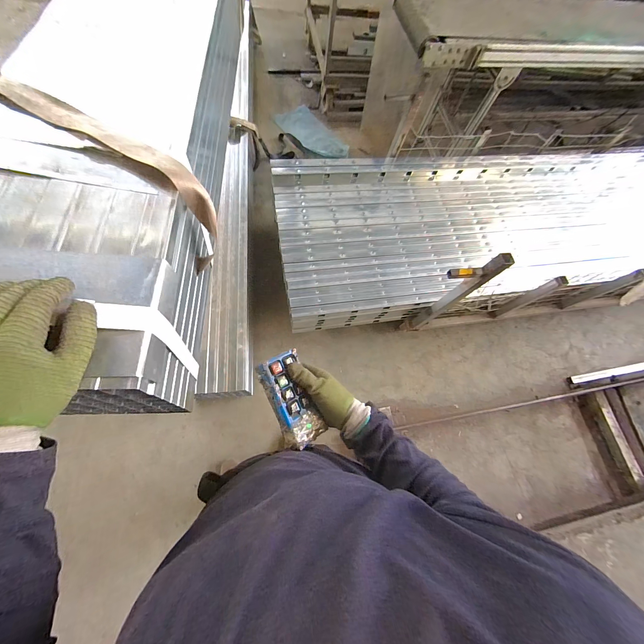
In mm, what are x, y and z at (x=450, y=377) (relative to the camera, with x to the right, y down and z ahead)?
(757, 325, 1620)

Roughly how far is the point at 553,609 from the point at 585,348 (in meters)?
2.34

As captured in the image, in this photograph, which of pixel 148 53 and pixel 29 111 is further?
pixel 148 53

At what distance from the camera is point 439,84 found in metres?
1.66

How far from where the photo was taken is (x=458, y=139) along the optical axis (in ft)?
5.08

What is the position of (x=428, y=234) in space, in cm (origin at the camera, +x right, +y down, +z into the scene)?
(51.2, -41.8, 132.9)

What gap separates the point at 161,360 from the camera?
368 millimetres

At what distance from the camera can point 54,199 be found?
373mm

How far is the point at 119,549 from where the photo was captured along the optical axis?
1183 millimetres

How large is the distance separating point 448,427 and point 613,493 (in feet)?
3.60

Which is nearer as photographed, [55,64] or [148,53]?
[55,64]

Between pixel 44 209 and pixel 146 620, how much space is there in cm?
46.3

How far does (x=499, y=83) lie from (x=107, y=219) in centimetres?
174.5

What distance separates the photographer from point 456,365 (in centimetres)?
163.4

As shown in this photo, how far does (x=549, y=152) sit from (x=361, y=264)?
121.3cm

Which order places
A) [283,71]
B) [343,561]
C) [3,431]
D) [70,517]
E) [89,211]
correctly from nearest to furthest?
[343,561] < [3,431] < [89,211] < [70,517] < [283,71]

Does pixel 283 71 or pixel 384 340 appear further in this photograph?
pixel 283 71

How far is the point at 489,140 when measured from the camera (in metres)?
1.44

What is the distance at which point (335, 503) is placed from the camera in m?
0.25

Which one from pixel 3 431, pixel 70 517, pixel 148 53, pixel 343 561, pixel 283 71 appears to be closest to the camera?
pixel 343 561

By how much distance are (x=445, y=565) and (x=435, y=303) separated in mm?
1111

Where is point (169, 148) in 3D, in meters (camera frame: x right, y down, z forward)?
(-0.247, -0.281, 0.450)

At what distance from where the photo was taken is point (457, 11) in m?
1.22
